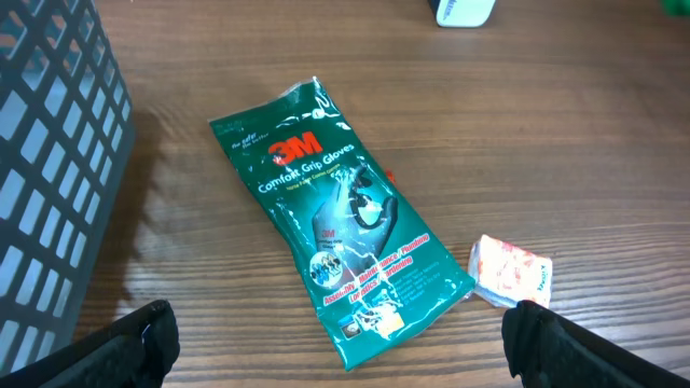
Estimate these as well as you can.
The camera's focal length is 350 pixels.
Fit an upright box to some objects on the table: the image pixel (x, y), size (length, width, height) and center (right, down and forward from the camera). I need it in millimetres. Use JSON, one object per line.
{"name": "green object", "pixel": [375, 276], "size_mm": [292, 130, 28], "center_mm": [-16, 7, 355]}

